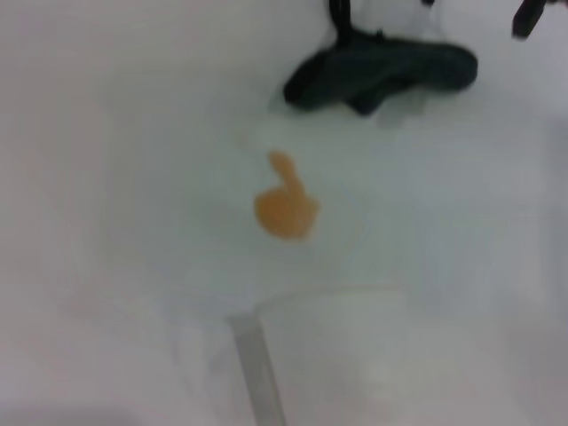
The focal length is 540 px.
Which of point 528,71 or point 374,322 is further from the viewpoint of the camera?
point 528,71

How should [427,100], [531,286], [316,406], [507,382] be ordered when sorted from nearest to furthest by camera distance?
1. [316,406]
2. [507,382]
3. [531,286]
4. [427,100]

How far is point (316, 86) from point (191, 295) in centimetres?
15.4

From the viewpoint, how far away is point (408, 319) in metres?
0.311

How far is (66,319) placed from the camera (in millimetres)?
271

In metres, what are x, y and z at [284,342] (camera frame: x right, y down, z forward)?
(0.003, 0.068, 0.289)

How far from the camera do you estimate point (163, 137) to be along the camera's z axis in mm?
336

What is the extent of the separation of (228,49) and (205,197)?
0.403ft

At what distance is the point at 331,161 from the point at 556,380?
0.608 ft

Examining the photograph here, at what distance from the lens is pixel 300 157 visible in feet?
1.148

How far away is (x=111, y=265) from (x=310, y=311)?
0.110m

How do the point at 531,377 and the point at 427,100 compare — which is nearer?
the point at 531,377

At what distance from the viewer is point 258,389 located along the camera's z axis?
275mm

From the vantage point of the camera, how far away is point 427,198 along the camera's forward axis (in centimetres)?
35.6

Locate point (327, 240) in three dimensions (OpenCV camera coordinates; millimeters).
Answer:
(29, 15, 324)

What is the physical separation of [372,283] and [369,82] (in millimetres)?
134

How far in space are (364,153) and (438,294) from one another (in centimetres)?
10.4

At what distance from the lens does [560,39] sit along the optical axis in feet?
1.530

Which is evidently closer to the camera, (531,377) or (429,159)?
(531,377)

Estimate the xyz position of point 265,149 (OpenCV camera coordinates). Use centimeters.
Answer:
(-0.8, -4.2, 34.7)

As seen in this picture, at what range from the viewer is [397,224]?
34.1 centimetres

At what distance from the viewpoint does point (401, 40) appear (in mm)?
401

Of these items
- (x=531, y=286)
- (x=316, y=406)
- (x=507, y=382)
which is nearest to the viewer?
(x=316, y=406)
